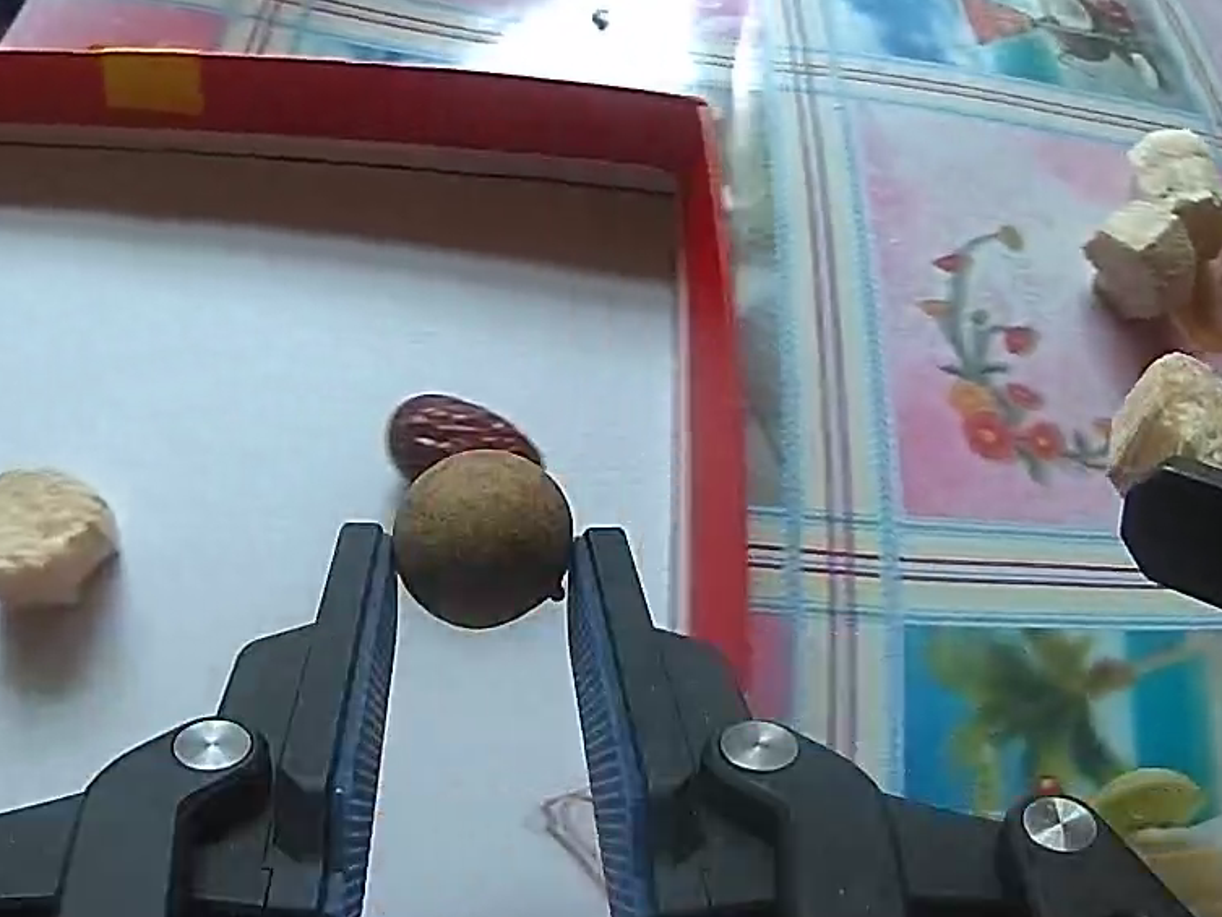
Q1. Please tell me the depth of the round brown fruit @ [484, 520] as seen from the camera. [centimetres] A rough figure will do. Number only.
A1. 11

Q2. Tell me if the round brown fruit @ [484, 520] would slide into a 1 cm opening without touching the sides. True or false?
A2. false

